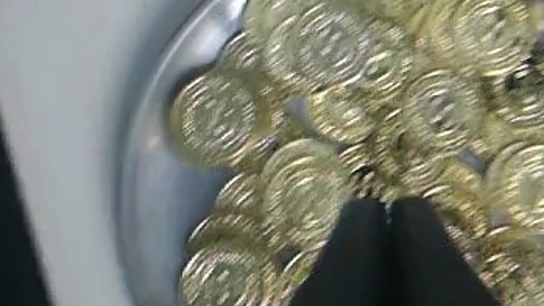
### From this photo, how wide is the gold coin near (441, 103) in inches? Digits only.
1.3

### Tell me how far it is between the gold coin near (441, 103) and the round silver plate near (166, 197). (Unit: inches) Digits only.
4.6

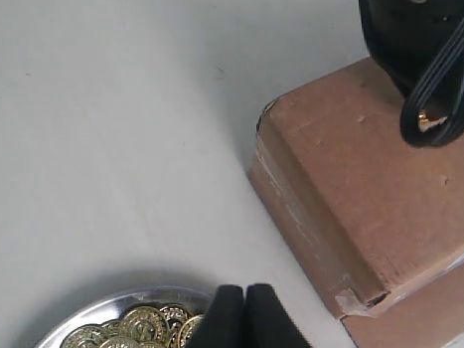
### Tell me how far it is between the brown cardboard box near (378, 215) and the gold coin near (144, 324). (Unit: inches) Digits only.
6.9

